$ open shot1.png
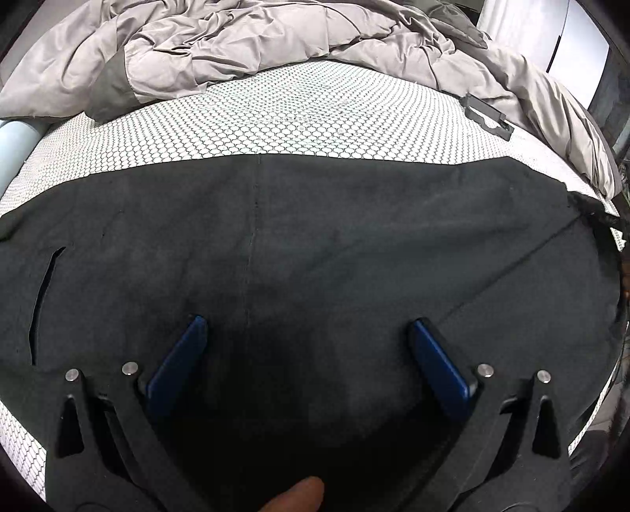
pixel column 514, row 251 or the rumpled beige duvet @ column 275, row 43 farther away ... rumpled beige duvet @ column 275, row 43
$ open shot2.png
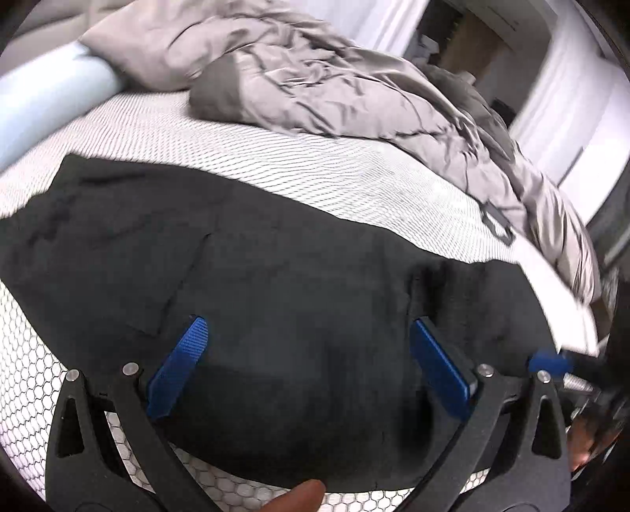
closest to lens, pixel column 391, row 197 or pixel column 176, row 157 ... pixel column 176, row 157
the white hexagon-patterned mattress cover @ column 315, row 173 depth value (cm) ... 34.9
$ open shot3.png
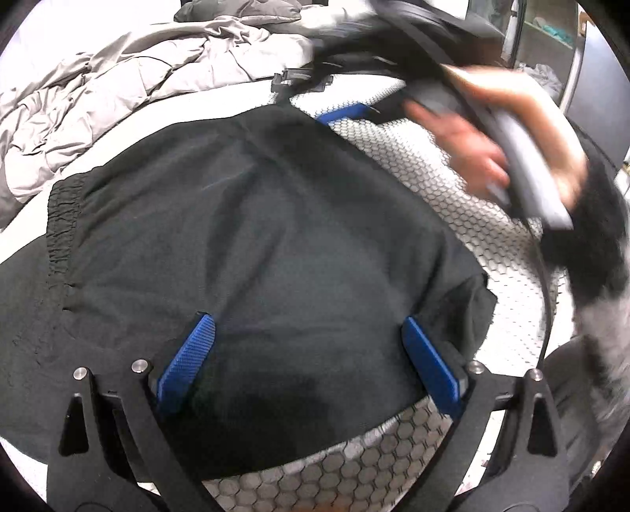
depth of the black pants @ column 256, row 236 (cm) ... 16.3
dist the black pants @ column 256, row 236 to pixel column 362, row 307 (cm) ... 8.3
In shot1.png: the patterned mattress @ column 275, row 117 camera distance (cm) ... 25.0
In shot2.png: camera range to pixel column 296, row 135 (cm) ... 42.1
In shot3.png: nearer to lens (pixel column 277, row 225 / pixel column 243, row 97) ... pixel column 277, row 225
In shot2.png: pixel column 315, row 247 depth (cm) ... 22.0
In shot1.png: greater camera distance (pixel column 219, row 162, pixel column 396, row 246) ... pixel column 219, row 162
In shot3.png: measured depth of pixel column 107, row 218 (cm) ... 16.4
